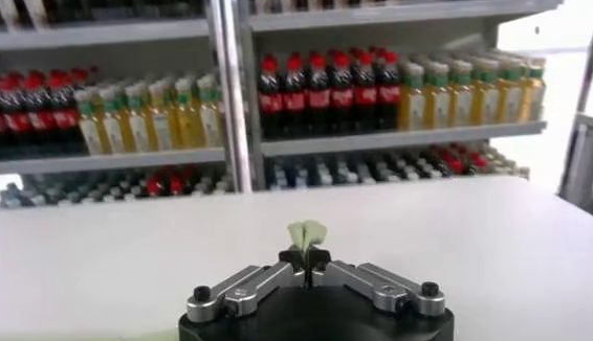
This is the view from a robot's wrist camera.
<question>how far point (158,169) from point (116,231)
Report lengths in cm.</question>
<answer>80.7 cm</answer>
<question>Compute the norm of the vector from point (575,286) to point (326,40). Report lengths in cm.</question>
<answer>114.6 cm</answer>
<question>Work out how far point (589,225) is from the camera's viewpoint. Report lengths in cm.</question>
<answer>41.1 cm</answer>
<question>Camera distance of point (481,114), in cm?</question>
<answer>106.5 cm</answer>
